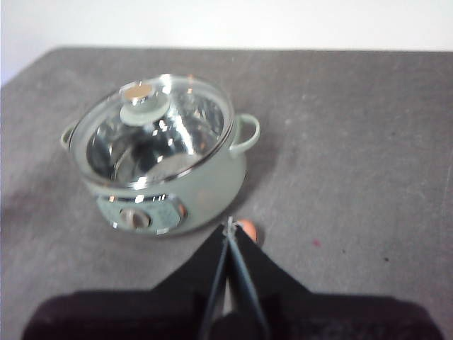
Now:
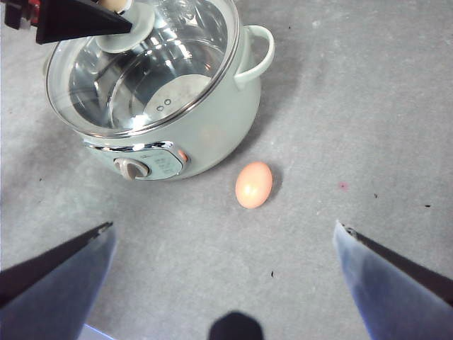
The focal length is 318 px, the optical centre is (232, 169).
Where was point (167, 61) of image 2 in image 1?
[169, 141]
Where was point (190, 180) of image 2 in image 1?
[181, 238]
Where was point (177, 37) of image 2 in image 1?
[181, 124]
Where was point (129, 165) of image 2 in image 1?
[134, 215]
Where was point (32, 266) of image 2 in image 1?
on the gripper
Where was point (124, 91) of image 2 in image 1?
[130, 158]
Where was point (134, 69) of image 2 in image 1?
[140, 144]
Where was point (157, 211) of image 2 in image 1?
[148, 266]
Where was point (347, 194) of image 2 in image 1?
[320, 250]
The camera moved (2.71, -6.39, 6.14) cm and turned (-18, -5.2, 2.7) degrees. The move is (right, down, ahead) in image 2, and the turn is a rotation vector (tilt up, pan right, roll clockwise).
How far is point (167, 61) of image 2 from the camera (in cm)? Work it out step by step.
In image 1: (169, 141)
Lens distortion: small
Corrected for the turn = (169, 141) rotated by (18, 5.2, -2.7) degrees = (191, 38)
Parallax in x = 191 - 167 = 24 px
Pixels from centre = 191 - 232 = -41 px
Depth = (focal length * move right - pixels from centre * move ahead) / parallax = (318 * 2.71 - (-41) * 6.14) / 24 = (861.78 - (-251.74)) / 24 = 1113.52 / 24 = 46.4 cm
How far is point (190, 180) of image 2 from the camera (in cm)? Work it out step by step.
In image 1: (181, 238)
Lens distortion: small
Corrected for the turn = (181, 238) rotated by (18, 5.2, -2.7) degrees = (212, 138)
Parallax in y = 138 - 180 = -42 px
Pixels from centre = 138 - 169 = -31 px
Depth = (focal length * move down - pixels from centre * move ahead) / parallax = (318 * (-6.39) - (-31) * 6.14) / (-42) = (-2032.02 - (-190.34)) / (-42) = -1841.68 / (-42) = 43.8 cm
